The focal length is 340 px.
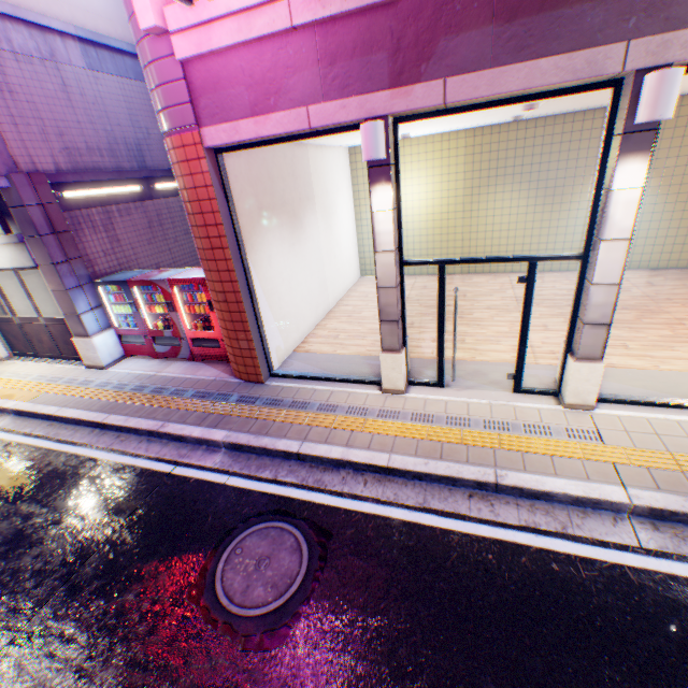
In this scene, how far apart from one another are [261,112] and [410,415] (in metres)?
4.99

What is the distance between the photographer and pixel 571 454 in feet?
14.9

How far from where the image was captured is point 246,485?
5.00 metres

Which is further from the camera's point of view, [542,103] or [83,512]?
[542,103]

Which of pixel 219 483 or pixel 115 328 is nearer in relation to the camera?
pixel 219 483

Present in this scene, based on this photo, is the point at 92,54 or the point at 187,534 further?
the point at 92,54

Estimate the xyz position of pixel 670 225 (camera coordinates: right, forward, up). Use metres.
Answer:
(9.28, 9.78, 3.38)

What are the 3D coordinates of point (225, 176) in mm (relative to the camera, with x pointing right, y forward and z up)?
(-1944, 5629, 2735)

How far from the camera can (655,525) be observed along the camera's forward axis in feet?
12.4

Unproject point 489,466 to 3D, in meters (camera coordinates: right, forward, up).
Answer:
(1.92, 4.54, -1.61)

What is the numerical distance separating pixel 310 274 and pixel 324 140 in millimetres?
3093

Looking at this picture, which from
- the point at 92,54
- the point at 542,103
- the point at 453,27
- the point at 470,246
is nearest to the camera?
the point at 453,27

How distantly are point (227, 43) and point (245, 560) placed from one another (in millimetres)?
6386

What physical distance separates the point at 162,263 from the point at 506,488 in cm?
1040

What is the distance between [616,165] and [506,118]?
5.78 meters

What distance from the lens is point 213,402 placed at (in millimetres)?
6648

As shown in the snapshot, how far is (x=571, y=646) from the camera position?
297 cm

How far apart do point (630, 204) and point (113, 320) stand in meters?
10.2

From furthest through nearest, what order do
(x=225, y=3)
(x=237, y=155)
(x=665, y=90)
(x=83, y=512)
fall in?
1. (x=237, y=155)
2. (x=83, y=512)
3. (x=225, y=3)
4. (x=665, y=90)

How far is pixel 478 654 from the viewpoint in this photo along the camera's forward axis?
300 centimetres

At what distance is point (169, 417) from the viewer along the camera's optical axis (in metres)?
6.39

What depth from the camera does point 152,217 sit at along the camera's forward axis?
9.84m

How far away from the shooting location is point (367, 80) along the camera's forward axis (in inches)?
167
